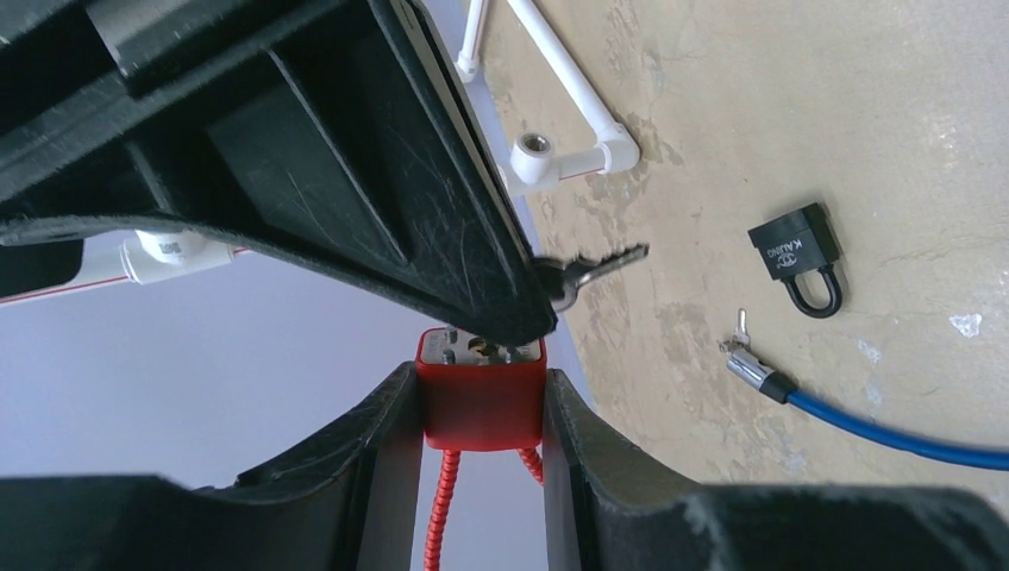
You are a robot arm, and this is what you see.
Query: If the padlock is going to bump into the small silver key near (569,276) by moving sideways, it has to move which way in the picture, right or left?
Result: left
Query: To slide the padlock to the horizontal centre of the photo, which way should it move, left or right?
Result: left
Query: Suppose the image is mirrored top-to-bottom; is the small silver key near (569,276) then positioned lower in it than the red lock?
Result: yes
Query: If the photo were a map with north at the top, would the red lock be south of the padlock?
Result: yes
